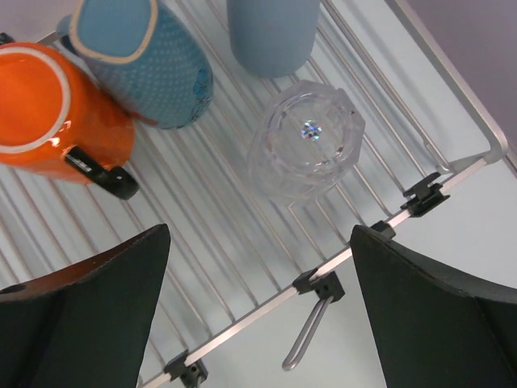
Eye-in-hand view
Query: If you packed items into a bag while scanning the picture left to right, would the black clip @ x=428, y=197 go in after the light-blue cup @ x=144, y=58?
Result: Yes
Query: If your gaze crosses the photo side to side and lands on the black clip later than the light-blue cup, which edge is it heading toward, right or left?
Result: Right
